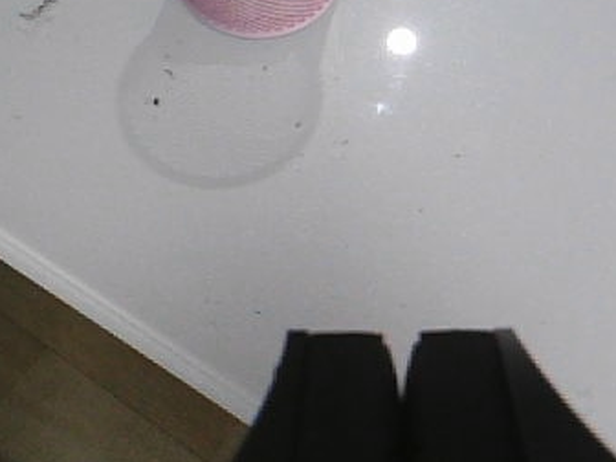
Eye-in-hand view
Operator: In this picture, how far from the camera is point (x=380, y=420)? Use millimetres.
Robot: I'd say 95 mm.
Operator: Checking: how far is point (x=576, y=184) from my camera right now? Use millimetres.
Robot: That's 404 mm.
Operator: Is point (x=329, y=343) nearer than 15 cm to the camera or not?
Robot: Yes
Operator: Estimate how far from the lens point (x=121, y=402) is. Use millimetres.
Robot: About 1196 mm.
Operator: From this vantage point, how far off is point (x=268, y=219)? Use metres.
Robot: It's about 0.399 m away.
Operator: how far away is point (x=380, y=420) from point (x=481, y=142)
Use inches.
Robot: 13.0 in or so.
